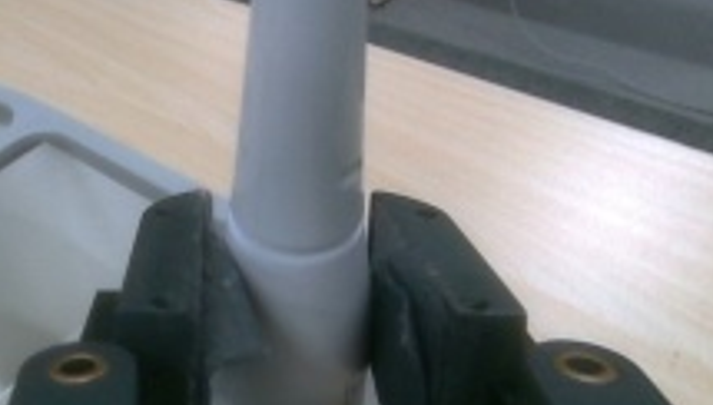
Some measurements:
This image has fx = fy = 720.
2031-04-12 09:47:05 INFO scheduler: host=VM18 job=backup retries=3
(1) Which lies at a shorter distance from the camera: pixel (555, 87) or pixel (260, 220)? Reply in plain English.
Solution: Pretty sure it's pixel (260, 220).
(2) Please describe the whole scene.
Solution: A smooth grey cylindrical object stands between two dark gripper jaws. Behind it is a light wood-grain surface, with part of a grey, tray-like object on the left. A dark grey area runs along the upper right.
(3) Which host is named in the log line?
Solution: VM18
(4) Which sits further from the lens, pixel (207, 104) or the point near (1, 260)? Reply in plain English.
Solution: Pixel (207, 104), by depth.
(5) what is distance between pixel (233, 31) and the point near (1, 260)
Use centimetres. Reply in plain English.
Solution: About 25.2cm apart.
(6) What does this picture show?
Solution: It shows a close view of a gripper with its jaws on either side of a grey cylindrical object, above a pale wood-grain surface.
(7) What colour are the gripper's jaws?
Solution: The jaws are a very dark, nearly black colour.
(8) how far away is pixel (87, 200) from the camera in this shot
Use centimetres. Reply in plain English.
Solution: Its depth is about 17.1cm.
